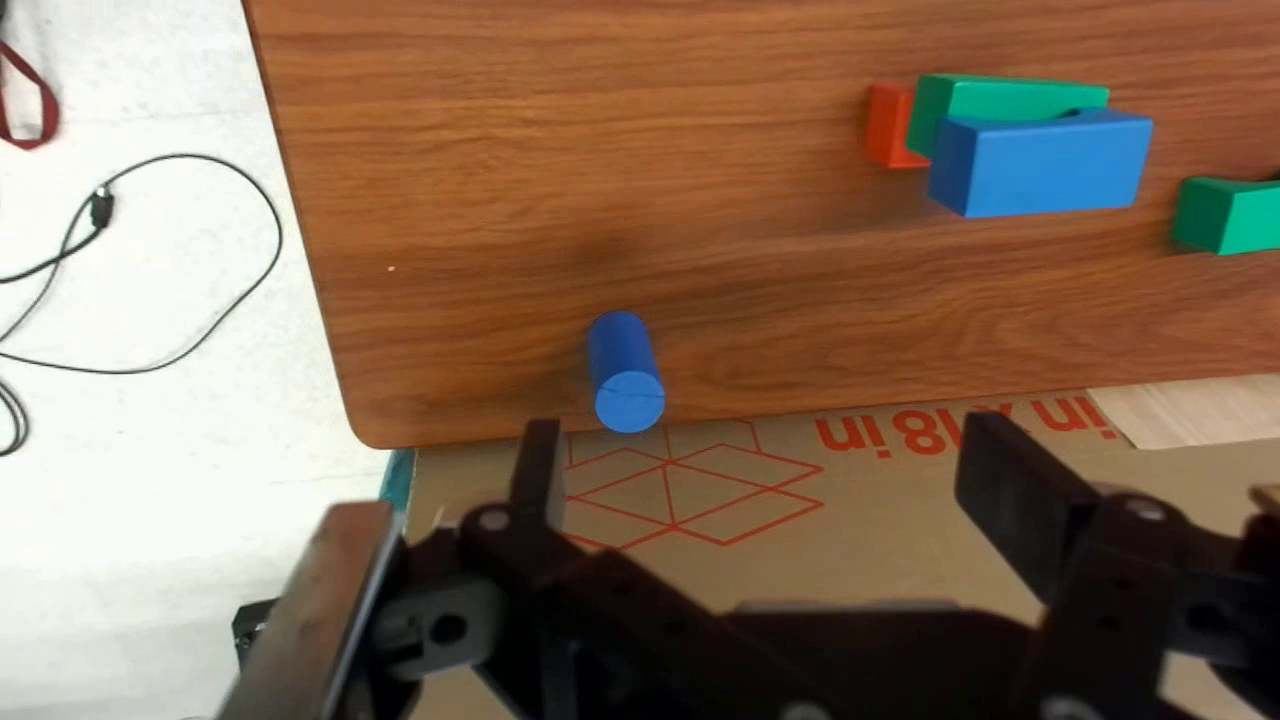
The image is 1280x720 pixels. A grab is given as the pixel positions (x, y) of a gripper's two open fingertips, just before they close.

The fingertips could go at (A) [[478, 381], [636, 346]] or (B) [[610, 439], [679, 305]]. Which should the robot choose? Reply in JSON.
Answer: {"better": "B", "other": "finger_hits_object"}

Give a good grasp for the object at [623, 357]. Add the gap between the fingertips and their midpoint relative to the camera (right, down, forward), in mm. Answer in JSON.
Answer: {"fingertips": [[566, 376], [678, 359]], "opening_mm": 50, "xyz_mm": [-8, 3, 321]}

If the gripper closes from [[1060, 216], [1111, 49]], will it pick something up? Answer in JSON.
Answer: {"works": true}

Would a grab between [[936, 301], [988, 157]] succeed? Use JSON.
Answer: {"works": false, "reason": "finger_hits_object"}

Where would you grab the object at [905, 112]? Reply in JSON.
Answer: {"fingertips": [[991, 222], [1032, 47]]}

